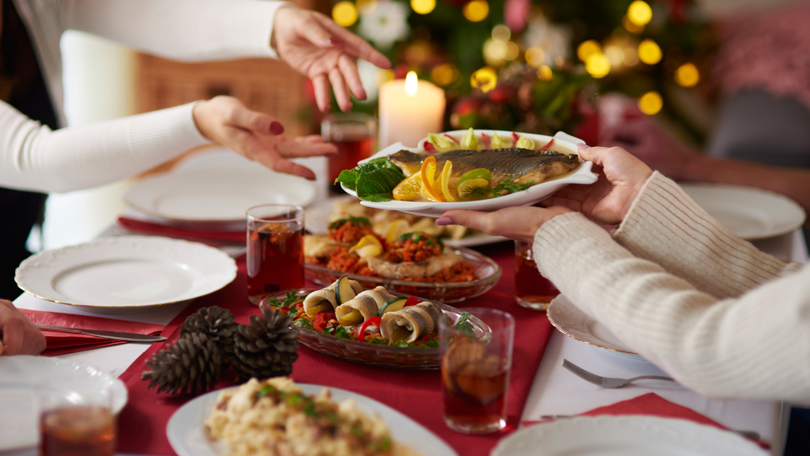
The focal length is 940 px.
Which object has the greater depth, the white dinner plate @ <205, 403> or the knife @ <104, 334>? Use a full sentence.
Answer: Comparing the white dinner plate @ <205, 403> with the knife @ <104, 334>, the object at greater depth is the knife.
Which object has the greater depth, the empty white plate @ <126, 272> or the glass serving dish @ <377, 350>? Use a full sentence.
Answer: Comparing the empty white plate @ <126, 272> with the glass serving dish @ <377, 350>, the object at greater depth is the empty white plate.
Which object has the greater depth, the spot at pixel <428, 354> or the spot at pixel <260, 272>? Use a full sentence.
Answer: Comparing the spot at pixel <428, 354> with the spot at pixel <260, 272>, the object at greater depth is the spot at pixel <260, 272>.
Which object has the greater depth, the spot at pixel <34, 52> or the spot at pixel <264, 368>? Use a full sentence.
Answer: Comparing the spot at pixel <34, 52> with the spot at pixel <264, 368>, the object at greater depth is the spot at pixel <34, 52>.
Any idea how far the empty white plate @ <126, 272> is from the glass serving dish @ <377, 350>? Round it. Use a full sentence.
Answer: Between the empty white plate @ <126, 272> and the glass serving dish @ <377, 350>, the distance is 17 in.
